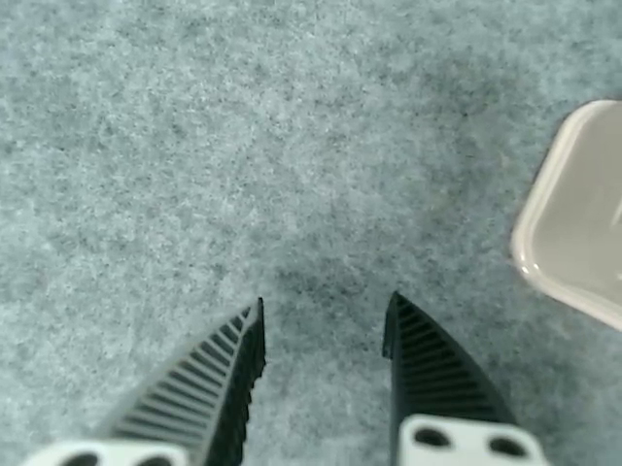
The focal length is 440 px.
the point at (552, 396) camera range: 13cm
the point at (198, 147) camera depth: 12cm
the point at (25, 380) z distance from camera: 12cm
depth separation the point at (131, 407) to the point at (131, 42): 4cm
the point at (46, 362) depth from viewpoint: 12cm
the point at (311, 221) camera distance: 12cm
